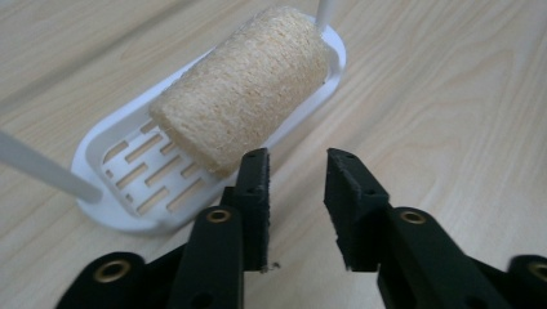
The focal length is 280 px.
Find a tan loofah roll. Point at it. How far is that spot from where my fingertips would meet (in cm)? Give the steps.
Where the fingertips would meet: at (297, 173), depth: about 11.4 cm
Tan loofah roll: at (225, 106), depth: about 11.5 cm
Forward = object depth - fingertip depth = 11.5 - 11.4 = 0.1 cm
Right of the fingertips: about -2.9 cm
Down from the fingertips: about -2.7 cm
Total distance = sqrt(forward^2 + right^2 + down^2) = sqrt(0.1^2 + (-2.9)^2 + (-2.7)^2) = 4.0 cm
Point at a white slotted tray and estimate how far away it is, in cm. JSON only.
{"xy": [156, 188], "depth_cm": 14.3}
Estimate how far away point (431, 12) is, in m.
0.211
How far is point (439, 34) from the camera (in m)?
0.202
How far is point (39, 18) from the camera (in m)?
0.186
